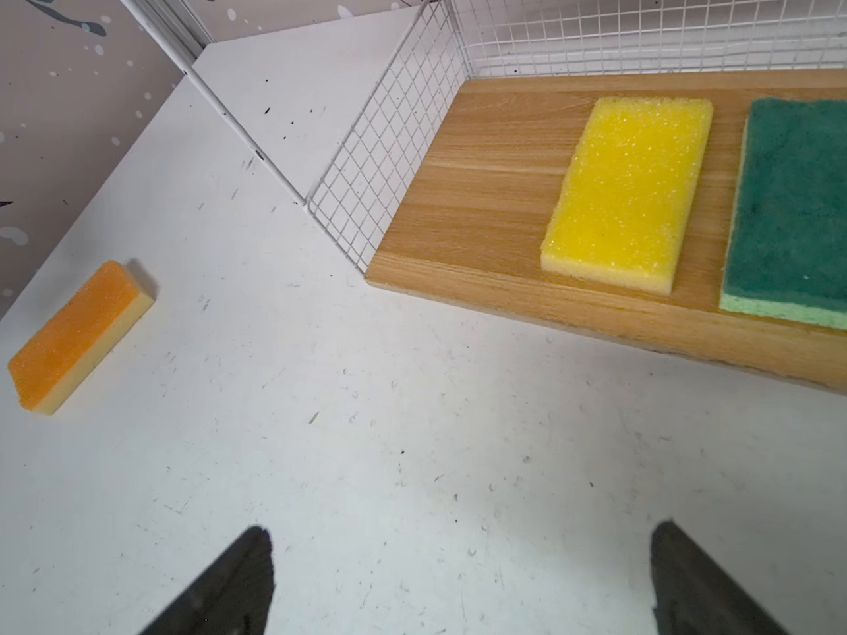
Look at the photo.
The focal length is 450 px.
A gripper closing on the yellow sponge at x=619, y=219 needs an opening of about 6.8 cm.
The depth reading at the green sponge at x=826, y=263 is 19.1 cm.
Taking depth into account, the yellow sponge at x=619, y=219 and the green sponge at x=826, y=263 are 8.9 cm apart.
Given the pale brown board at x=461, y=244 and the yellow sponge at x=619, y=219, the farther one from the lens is the pale brown board.
